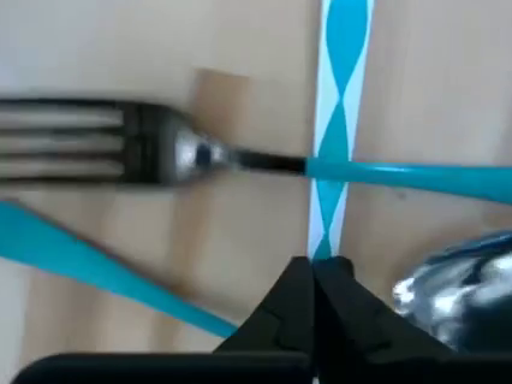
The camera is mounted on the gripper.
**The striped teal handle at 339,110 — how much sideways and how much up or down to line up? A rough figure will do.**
right: 0.01 metres, then up: 0.04 metres

